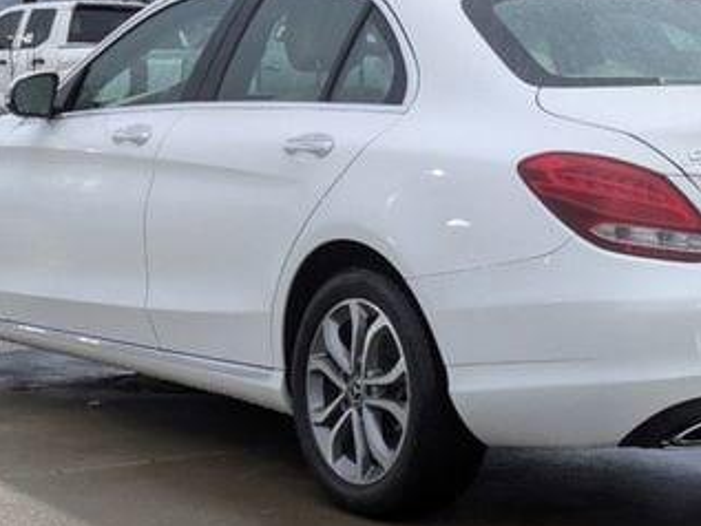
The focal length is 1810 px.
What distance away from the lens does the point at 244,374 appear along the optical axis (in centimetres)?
583

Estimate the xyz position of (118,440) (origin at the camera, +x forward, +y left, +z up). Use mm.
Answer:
(6605, 839, -644)

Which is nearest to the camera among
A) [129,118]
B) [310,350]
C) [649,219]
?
[649,219]

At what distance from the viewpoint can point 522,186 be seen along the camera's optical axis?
4786mm

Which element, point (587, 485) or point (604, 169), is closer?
point (604, 169)

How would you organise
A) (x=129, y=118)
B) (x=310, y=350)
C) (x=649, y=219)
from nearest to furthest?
1. (x=649, y=219)
2. (x=310, y=350)
3. (x=129, y=118)

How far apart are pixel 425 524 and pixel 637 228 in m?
1.24

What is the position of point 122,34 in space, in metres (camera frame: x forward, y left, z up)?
(6.82, 0.85, 0.85)

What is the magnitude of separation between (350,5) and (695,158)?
59.7 inches

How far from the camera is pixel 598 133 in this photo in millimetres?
4792

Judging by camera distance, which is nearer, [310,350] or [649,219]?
[649,219]

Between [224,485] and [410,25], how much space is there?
1619mm

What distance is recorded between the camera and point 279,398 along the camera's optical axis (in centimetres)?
569

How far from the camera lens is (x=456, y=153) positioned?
4997 mm

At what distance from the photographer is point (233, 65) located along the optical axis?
6201 millimetres

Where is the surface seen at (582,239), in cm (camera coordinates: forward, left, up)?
(467, -60, 6)

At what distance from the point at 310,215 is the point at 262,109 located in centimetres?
61

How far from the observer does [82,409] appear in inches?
283

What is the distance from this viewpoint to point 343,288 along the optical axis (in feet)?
17.5

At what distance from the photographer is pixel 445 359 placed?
4978 millimetres

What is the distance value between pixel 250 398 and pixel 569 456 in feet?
3.98

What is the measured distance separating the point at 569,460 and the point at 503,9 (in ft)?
5.49
